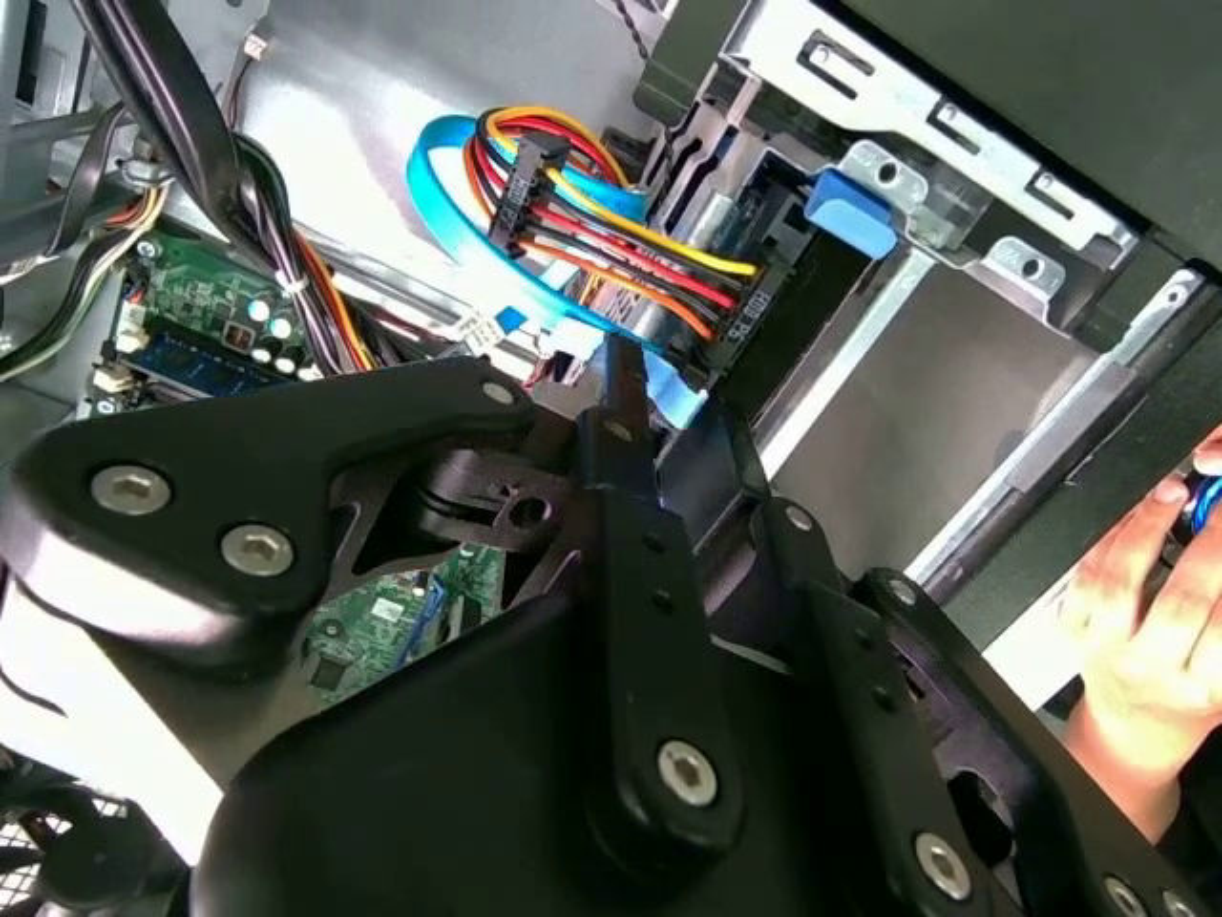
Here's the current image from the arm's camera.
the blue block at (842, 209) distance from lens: 13.4 cm
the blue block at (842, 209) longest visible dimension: 1.8 cm
